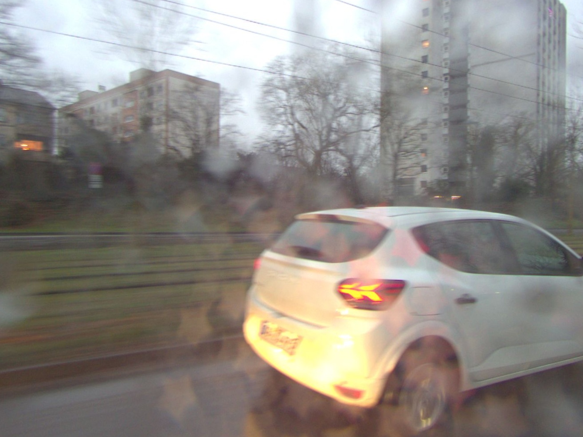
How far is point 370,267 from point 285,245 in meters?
0.57

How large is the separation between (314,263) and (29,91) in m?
25.4

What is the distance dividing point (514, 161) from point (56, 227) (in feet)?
158

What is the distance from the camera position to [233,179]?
30996mm

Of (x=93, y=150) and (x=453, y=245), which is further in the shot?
(x=93, y=150)

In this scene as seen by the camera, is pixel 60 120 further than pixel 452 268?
Yes

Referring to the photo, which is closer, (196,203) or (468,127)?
(196,203)

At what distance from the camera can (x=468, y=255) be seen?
11.2 feet

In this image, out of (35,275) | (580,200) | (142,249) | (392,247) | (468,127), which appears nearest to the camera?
(392,247)

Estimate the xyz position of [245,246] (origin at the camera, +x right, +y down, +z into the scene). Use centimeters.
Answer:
(-28, 17, 266)

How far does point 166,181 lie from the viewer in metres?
28.9

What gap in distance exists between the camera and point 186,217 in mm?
26249

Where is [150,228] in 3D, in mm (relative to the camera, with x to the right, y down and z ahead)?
(-7323, 518, 22582)

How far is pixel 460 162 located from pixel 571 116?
13.1m

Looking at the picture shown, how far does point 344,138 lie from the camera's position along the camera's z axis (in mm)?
34008

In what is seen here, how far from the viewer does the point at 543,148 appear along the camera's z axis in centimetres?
4510

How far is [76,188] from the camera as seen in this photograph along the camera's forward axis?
84.2 ft

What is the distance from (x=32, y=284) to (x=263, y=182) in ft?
80.8

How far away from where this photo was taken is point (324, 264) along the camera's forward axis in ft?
8.51

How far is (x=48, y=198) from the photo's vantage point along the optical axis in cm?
2436

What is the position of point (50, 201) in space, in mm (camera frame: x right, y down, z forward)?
(-13585, -926, 24278)

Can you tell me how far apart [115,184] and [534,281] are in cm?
2690

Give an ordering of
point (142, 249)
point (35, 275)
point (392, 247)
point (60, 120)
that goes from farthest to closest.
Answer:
point (60, 120) → point (142, 249) → point (35, 275) → point (392, 247)
